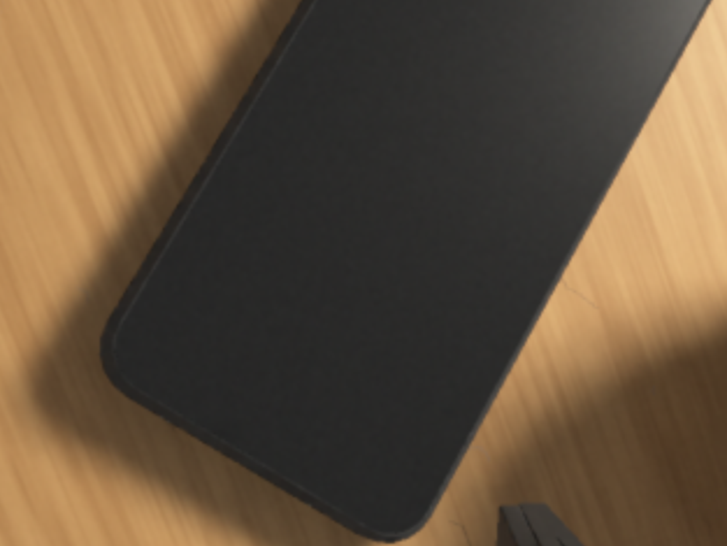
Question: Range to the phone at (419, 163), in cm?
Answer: 18.9 cm.

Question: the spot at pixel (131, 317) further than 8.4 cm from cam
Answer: Yes.

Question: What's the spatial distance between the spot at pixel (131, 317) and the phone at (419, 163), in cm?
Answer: 6.1 cm.

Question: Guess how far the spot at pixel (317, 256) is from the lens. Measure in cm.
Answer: 18.0 cm.

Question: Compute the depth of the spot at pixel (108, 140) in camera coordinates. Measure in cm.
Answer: 17.6 cm.

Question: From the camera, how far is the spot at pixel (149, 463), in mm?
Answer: 173 mm.

